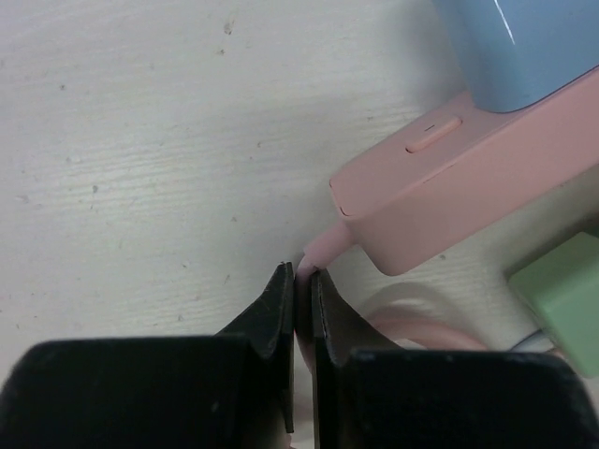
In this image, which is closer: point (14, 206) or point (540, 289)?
Comparing point (14, 206) and point (540, 289), the smaller distance from the camera belongs to point (540, 289).

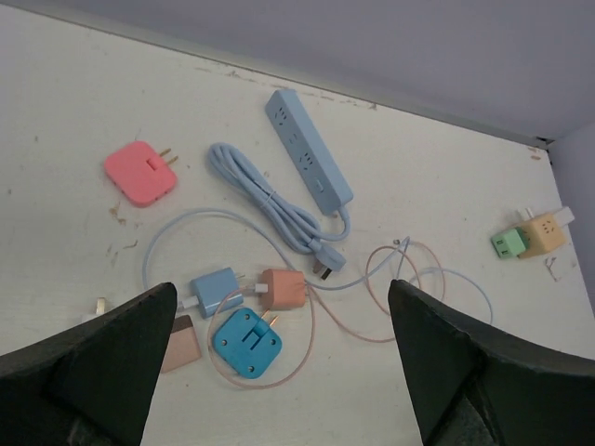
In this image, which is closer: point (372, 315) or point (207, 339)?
Comparing point (372, 315) and point (207, 339), the smaller distance from the camera belongs to point (207, 339).

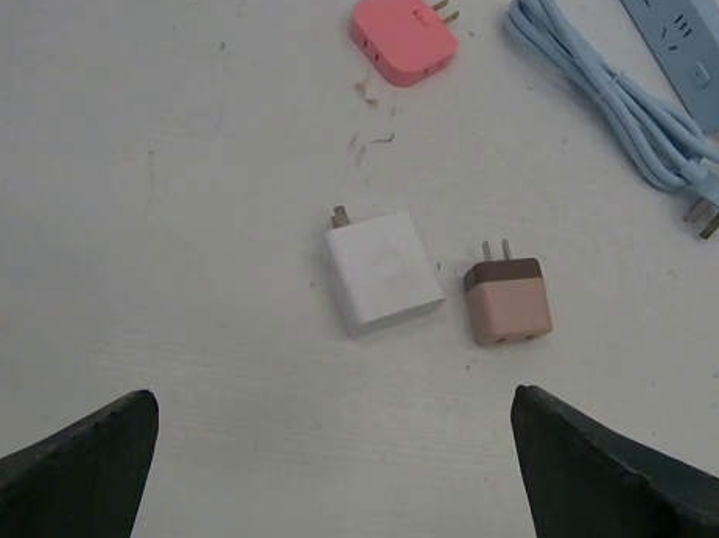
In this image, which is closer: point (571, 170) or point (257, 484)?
Comparing point (571, 170) and point (257, 484), the smaller distance from the camera belongs to point (257, 484).

